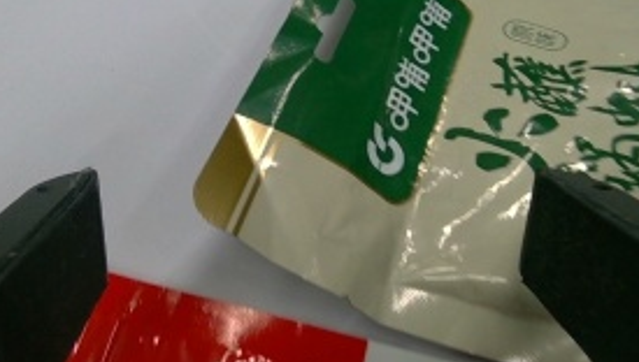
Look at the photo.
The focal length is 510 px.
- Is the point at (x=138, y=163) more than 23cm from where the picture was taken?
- no
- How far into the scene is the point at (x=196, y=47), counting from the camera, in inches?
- 6.2in
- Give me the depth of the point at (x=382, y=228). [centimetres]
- 12.2cm
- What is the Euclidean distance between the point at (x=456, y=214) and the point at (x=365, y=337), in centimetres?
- 3.6cm
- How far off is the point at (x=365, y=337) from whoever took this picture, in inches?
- 4.7in
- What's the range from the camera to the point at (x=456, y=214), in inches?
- 4.9in
